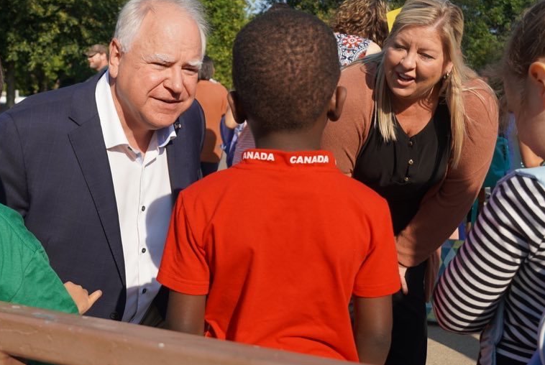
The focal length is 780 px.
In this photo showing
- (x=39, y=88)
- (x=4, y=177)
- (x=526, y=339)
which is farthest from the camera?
(x=39, y=88)

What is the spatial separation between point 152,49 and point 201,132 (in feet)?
1.89

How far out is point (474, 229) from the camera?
1.71 meters

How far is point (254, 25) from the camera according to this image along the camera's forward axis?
6.33 feet

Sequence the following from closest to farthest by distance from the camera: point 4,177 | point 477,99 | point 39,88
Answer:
1. point 4,177
2. point 477,99
3. point 39,88

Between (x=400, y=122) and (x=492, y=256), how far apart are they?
149cm

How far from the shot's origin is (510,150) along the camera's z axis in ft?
17.0

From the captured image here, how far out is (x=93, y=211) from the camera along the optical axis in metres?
2.54

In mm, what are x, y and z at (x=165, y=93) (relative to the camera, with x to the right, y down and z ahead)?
(-355, -296, 2573)

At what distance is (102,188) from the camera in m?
2.55

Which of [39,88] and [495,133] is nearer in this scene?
[495,133]

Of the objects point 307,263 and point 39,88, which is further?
point 39,88

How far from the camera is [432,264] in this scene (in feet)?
12.0

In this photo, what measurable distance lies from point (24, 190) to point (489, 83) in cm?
203

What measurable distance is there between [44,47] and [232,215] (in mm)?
20127

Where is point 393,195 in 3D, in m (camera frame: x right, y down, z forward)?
(0.49, 0.05, 3.20)

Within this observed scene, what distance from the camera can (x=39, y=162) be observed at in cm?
248

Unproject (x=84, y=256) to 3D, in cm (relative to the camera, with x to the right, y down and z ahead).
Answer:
(-61, 24, 254)

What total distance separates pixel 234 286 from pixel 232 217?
165 mm

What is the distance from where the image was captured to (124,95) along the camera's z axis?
8.57ft

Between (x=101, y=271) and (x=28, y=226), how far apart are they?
0.28 metres

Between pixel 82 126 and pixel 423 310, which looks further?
pixel 423 310

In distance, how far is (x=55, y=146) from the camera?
2.50m
